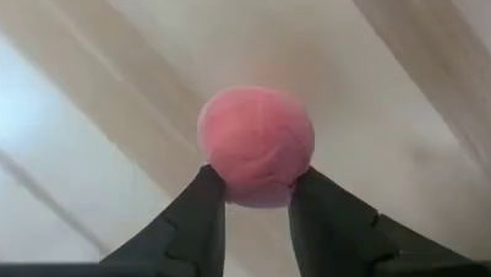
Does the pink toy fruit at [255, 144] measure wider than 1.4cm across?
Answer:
yes
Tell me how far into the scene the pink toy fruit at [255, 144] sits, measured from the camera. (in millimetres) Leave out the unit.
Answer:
95
